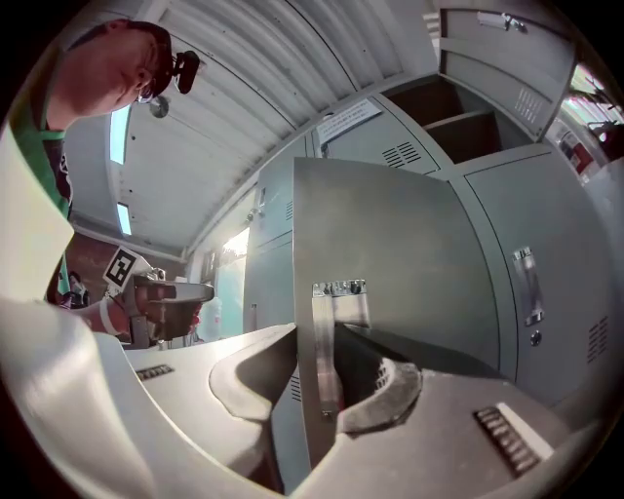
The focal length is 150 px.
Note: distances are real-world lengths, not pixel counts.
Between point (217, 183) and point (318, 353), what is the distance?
2.520m

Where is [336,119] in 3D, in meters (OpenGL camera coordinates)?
(0.077, 0.472, -0.410)

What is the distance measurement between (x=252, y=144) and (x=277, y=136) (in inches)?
12.35

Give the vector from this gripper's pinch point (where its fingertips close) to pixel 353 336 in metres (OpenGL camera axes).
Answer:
(0.030, 0.003, 0.027)

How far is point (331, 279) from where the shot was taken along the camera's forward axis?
10.7cm

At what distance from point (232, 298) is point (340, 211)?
248.8cm

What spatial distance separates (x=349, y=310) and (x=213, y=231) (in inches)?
125.05

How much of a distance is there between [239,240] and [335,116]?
2453 millimetres

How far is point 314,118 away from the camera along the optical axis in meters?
1.175

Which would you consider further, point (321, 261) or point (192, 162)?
point (192, 162)

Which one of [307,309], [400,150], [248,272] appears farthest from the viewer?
[248,272]

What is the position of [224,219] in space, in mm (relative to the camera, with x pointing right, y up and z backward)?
(-1518, 563, -2226)

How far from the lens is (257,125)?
1.206 meters

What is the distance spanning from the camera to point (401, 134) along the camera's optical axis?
25.8 centimetres

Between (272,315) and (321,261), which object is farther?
(272,315)

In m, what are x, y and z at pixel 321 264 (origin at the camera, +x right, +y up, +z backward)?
(0.005, -0.009, -0.110)

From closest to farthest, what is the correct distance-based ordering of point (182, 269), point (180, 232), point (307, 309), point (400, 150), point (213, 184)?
1. point (307, 309)
2. point (400, 150)
3. point (213, 184)
4. point (180, 232)
5. point (182, 269)

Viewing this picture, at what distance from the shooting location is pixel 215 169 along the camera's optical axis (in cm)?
160.5

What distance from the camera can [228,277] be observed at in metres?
2.342

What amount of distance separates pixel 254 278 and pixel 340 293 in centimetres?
38.7

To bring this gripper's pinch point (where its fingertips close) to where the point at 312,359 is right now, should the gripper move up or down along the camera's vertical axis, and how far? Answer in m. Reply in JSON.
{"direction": "down", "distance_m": 0.024}

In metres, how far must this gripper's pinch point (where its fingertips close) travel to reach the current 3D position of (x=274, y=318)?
0.272

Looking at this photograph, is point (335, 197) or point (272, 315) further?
point (272, 315)

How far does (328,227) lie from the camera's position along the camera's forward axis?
0.381 ft

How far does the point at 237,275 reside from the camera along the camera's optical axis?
7.076 ft

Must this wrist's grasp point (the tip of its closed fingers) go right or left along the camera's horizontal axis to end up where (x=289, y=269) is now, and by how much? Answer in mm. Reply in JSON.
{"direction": "left", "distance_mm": 55}

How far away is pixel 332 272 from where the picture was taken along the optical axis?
10.9 cm
